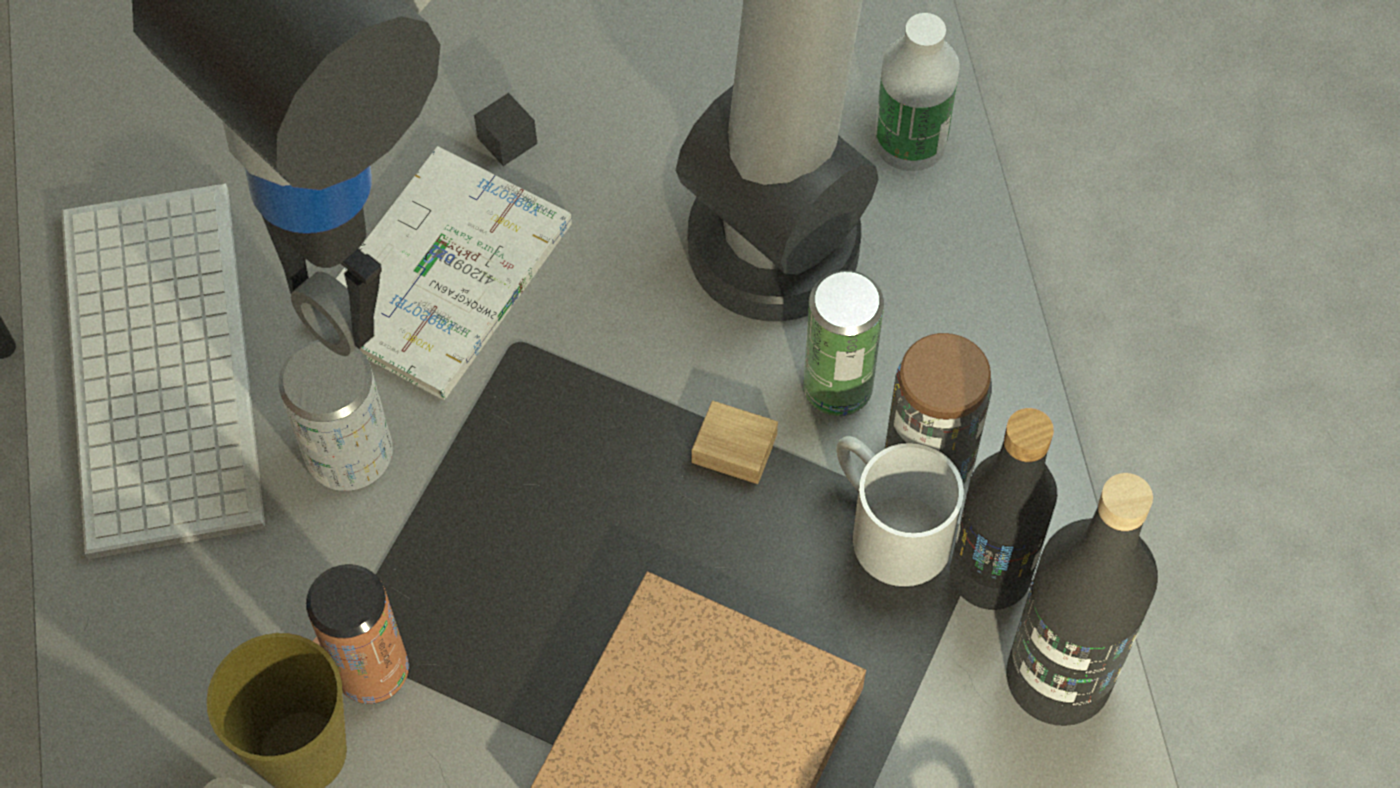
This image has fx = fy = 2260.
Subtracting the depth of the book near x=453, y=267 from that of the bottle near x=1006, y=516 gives -0.25 m.
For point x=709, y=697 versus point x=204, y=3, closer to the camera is point x=204, y=3.
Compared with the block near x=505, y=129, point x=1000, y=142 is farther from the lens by 0.78 m.
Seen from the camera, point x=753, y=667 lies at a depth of 1.57 m.
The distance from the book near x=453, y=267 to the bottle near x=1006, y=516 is 0.50 m.
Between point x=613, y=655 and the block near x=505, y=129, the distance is 0.46 m.
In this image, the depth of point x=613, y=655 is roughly 1.58 m.
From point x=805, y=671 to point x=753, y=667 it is 0.04 m.
